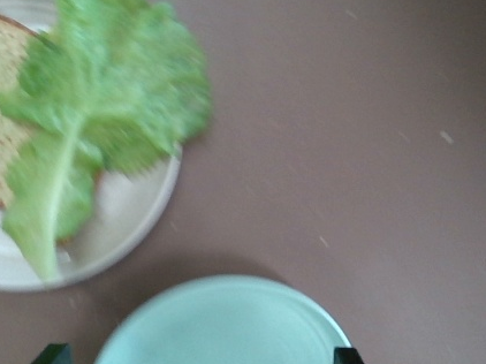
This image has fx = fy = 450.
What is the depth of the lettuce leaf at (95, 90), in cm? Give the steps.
True span ≈ 13.9 cm
Opposite edges: (6, 178), (174, 14)
Apparent span = √((174 − 6)² + (178 − 14)²) = 235 px
Distance = focal length × true span / apparent span = 450 × 13.9 / 235 = 26.6 cm
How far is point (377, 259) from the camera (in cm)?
34.3
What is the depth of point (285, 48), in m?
0.315
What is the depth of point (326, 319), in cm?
31.6
